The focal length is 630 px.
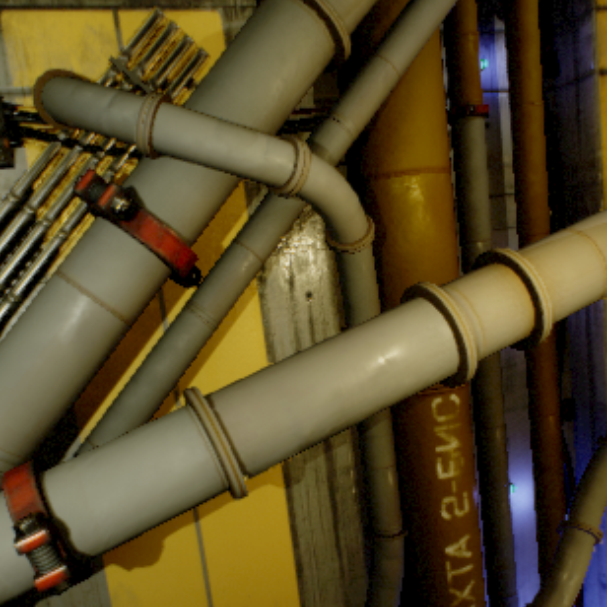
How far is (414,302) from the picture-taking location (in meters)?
3.60

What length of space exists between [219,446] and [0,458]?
1.18 metres

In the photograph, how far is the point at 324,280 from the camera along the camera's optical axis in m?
4.52

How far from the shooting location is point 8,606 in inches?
135

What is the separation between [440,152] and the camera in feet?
14.9

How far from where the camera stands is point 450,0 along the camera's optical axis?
436cm

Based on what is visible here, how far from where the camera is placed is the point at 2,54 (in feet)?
12.6

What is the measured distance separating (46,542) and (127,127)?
6.74 ft

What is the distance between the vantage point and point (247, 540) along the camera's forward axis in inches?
171

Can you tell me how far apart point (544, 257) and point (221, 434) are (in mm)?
2151

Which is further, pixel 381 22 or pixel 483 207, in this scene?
pixel 483 207

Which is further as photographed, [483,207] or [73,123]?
[483,207]

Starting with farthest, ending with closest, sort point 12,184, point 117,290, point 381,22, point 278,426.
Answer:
point 381,22, point 12,184, point 117,290, point 278,426

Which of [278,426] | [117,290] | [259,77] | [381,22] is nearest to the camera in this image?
[278,426]

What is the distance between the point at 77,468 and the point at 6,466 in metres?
0.54

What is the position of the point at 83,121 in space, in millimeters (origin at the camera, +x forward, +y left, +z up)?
(3443, 1159, 936)

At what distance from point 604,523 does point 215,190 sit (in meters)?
4.61

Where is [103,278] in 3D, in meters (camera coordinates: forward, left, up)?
(3.33, 1.05, 0.11)

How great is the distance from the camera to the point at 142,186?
344 cm

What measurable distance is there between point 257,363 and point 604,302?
3.05m

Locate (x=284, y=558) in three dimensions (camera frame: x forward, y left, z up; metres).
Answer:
(4.45, 0.14, -1.89)

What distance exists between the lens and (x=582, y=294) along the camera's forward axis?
377cm

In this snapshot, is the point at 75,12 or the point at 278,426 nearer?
the point at 278,426
